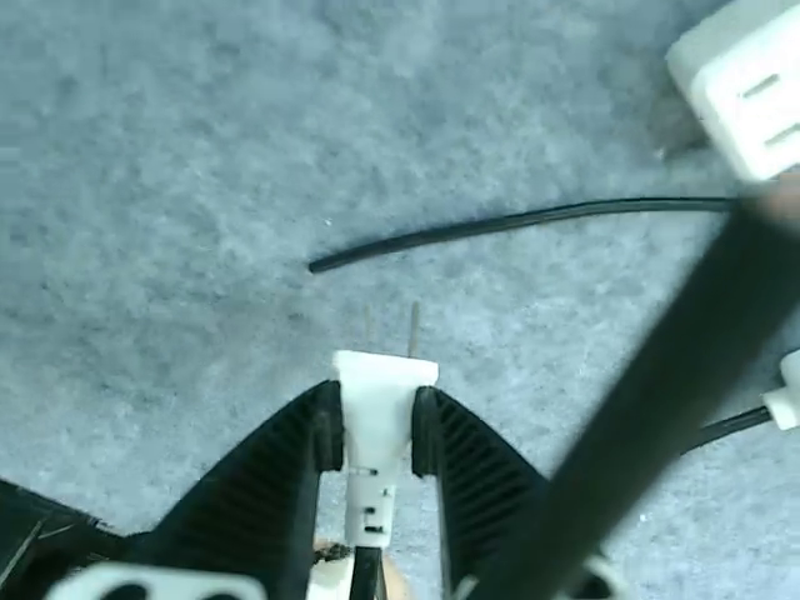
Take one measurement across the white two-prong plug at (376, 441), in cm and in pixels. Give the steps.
True size: about 4.3 cm
Edge pixels: (365, 546), (386, 355)
Size in the image = sqrt((386 - 365)^2 + (546 - 355)^2) = 192 px
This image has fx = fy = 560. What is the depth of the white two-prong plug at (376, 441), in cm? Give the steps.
Depth = focal length * true size / size in the image = 560 * 4.3 / 192 = 12.5 cm
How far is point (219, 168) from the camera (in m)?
0.14
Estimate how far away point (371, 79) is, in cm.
12.3
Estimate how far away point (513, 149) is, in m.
0.13
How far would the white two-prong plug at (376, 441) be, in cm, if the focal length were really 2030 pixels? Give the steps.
Depth = focal length * true size / size in the image = 2030 * 4.3 / 192 = 45.5 cm
